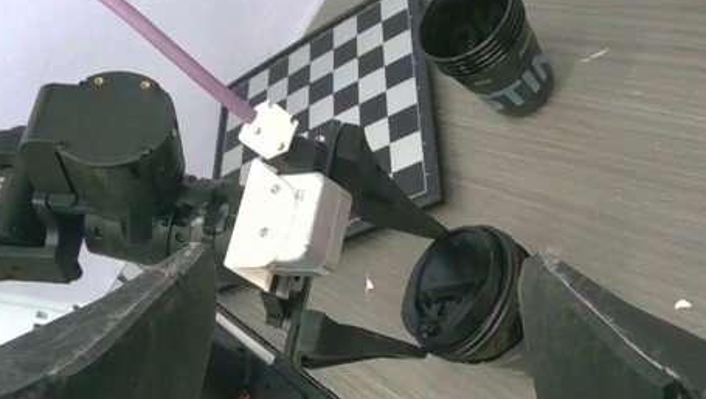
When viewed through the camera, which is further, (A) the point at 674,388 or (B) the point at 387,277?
(B) the point at 387,277

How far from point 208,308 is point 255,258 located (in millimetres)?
145

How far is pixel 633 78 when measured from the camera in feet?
1.80

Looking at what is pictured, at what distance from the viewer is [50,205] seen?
0.35 metres

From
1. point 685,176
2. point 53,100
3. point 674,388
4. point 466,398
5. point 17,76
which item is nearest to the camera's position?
point 674,388

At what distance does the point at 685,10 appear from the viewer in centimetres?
54.7

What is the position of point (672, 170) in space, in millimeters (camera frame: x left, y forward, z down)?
(-242, 495, -22)

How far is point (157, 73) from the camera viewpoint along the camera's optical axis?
0.86 meters

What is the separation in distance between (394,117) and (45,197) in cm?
39.7

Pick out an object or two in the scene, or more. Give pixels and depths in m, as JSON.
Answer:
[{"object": "lidded cup", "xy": [466, 297], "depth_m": 0.416}]

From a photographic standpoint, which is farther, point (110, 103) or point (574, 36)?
point (574, 36)

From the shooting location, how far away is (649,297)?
18.39 inches

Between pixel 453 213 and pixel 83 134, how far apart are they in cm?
37.1

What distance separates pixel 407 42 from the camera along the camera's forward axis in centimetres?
72.1

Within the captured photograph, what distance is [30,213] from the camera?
360 millimetres

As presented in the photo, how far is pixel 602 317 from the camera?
0.330ft

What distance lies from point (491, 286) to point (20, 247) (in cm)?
26.6

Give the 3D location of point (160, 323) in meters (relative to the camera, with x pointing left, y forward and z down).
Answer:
(0.033, 0.116, 0.021)
